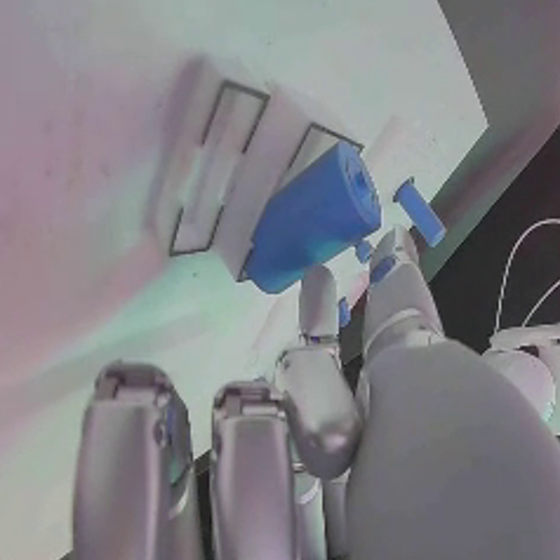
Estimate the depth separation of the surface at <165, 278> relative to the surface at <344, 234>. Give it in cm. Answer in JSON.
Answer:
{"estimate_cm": 2.3}
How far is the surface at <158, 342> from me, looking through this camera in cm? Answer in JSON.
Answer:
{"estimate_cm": 16.3}
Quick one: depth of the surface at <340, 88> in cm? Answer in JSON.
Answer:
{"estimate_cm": 13.4}
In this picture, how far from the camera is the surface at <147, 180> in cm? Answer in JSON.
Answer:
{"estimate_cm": 10.7}
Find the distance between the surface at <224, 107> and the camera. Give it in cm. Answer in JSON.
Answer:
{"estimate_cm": 9.6}
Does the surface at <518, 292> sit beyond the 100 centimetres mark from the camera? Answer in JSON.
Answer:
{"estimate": false}
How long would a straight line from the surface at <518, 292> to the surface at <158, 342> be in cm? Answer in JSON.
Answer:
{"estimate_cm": 72.4}
